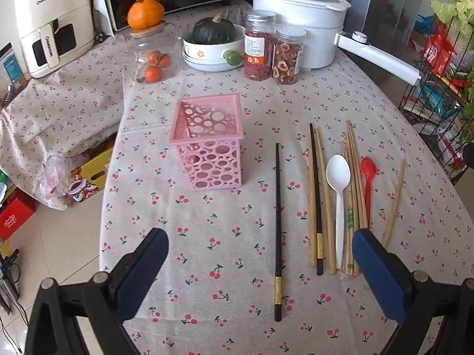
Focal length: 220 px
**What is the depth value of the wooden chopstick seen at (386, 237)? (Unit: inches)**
9.6 inches.

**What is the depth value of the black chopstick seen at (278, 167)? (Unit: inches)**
12.1 inches.

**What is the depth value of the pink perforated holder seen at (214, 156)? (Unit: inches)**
9.3 inches.

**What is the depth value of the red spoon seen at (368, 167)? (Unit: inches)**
12.1 inches.

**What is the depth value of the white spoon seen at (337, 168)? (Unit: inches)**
11.7 inches.

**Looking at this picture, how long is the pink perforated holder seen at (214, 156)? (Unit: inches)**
4.6 inches.

